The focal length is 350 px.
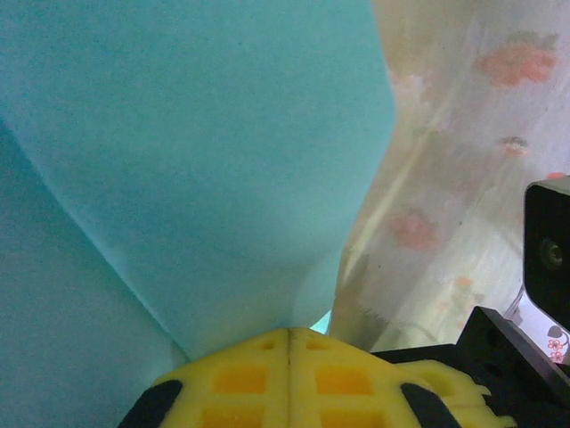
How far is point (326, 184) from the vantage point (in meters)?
0.084

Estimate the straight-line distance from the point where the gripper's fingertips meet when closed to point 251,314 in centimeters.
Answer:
1.9

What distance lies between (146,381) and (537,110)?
0.275m

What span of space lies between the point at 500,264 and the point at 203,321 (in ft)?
1.145

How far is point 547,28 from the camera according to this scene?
0.182 m

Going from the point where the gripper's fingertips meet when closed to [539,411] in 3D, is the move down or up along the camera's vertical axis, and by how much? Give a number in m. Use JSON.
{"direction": "down", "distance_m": 0.026}

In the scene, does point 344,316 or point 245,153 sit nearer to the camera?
point 245,153

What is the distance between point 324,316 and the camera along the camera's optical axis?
0.107 m

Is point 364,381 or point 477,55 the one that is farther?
point 477,55

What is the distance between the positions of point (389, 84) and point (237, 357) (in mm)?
77

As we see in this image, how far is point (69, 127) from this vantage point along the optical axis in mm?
43

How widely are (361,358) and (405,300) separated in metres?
0.095

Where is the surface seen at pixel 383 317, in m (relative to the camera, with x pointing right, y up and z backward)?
(0.041, -0.044, -0.146)

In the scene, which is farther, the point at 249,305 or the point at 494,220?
the point at 494,220

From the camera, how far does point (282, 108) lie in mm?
67

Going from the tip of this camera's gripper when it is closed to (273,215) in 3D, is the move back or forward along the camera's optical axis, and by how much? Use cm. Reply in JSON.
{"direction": "back", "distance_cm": 2.1}

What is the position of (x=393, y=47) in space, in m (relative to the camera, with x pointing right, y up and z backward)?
(0.027, 0.042, -0.088)

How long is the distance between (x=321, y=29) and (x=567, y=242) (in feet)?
0.286

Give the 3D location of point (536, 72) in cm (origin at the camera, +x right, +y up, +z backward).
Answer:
(14.3, 8.0, -19.7)

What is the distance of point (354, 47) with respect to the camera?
76 mm

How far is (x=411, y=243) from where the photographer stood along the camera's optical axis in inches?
5.56

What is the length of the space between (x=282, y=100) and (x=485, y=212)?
0.646 ft

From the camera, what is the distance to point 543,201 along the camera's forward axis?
10.0 cm

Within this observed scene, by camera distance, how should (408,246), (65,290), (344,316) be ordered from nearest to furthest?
(65,290) → (344,316) → (408,246)

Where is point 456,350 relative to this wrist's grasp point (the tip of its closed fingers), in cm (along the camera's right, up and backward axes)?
(5.9, -1.8, -2.6)

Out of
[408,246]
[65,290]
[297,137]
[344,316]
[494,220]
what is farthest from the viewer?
[494,220]

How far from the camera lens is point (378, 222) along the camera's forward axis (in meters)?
0.114
